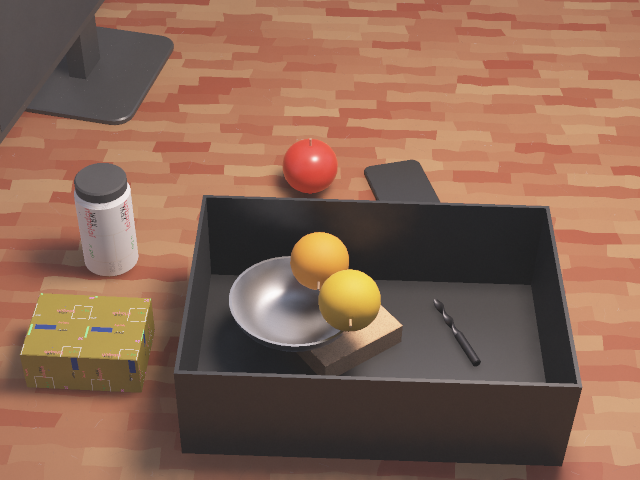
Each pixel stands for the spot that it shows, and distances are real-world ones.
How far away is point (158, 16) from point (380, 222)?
26.17 inches

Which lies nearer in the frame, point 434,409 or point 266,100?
point 434,409

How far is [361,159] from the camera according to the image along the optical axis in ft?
4.955

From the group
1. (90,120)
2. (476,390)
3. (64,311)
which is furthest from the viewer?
(90,120)

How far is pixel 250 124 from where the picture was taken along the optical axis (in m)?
1.563

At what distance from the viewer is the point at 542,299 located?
4.134 ft

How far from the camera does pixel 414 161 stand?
149.6 cm

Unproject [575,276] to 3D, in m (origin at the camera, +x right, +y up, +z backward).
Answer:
(0.300, -0.043, -1.352)

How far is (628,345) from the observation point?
127.1 centimetres

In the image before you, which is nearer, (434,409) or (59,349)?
(434,409)

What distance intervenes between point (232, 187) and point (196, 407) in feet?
1.397

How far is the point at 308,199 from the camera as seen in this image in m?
1.261

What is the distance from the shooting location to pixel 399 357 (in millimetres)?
1248

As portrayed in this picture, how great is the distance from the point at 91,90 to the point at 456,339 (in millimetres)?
657

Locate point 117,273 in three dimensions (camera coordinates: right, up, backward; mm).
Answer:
(-234, -39, -1330)

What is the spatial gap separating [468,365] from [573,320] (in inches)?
5.72

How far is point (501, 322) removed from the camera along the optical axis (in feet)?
4.232
